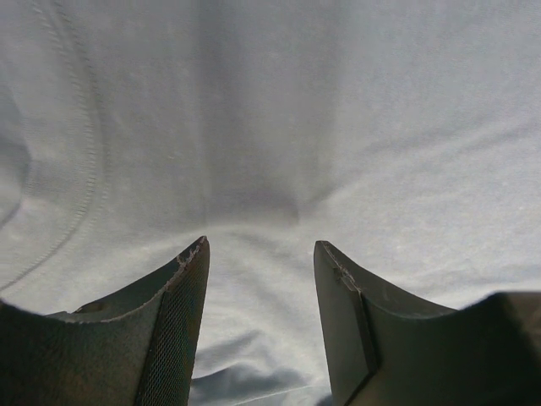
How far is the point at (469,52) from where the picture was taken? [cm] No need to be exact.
14 centimetres
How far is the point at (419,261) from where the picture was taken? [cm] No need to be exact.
20 centimetres
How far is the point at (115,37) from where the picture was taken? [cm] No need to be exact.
11 centimetres
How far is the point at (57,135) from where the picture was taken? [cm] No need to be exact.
13 centimetres
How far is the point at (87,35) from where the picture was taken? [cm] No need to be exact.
11 centimetres
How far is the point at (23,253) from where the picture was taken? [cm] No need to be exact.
16 centimetres
